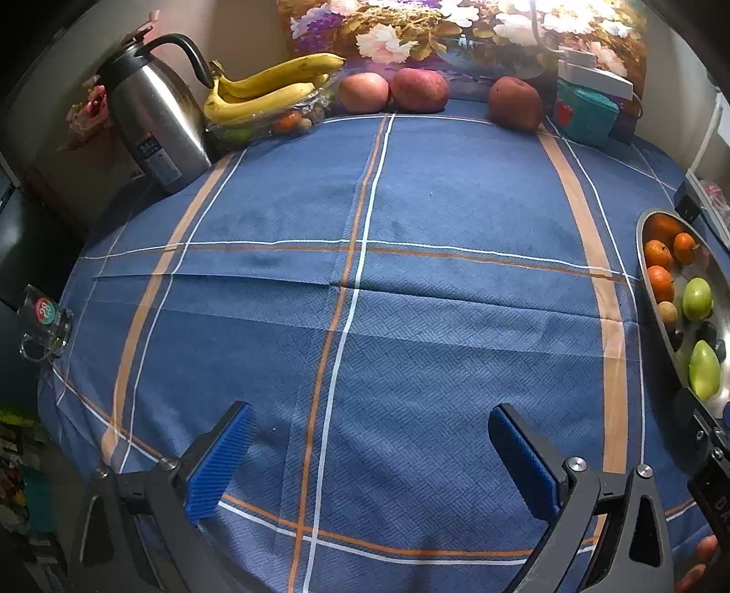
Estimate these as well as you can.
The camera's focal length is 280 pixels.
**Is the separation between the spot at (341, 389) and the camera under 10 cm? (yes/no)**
no

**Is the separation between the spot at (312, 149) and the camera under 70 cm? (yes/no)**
yes

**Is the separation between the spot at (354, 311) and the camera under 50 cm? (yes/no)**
yes

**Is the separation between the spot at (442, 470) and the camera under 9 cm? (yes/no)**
no

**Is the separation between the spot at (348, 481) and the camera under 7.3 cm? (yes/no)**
no

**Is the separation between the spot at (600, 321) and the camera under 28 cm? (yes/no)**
yes

